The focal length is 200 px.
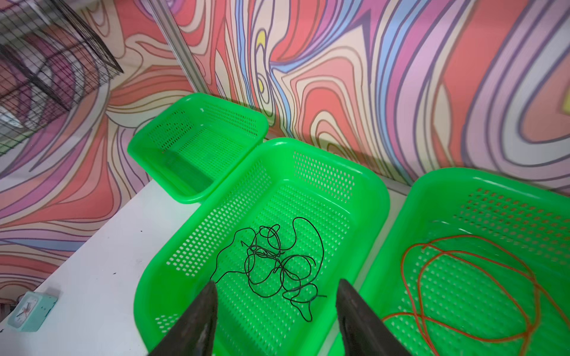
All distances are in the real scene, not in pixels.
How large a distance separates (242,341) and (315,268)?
0.157 m

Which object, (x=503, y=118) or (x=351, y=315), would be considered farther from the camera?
(x=503, y=118)

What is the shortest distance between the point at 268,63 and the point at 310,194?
28.7cm

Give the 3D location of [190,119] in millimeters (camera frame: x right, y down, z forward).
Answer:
(-275, -179, 661)

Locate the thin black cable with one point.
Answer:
(274, 262)

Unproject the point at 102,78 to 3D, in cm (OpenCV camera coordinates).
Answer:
(-41.9, -22.7, 48.9)

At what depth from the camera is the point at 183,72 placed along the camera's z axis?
627 mm

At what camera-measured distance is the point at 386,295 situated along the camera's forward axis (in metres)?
0.285

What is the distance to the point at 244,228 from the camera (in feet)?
1.308

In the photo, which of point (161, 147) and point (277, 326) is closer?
point (277, 326)

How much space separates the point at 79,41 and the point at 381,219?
0.671 metres

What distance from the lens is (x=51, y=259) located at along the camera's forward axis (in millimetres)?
535

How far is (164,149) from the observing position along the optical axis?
0.635 m

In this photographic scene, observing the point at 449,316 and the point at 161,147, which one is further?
the point at 161,147

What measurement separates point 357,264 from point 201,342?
226 mm

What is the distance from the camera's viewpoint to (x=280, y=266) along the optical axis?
1.169 feet

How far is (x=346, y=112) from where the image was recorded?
1.310 feet

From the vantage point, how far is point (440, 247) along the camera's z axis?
32.1cm

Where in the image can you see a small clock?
[31,309]

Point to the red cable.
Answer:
(462,277)
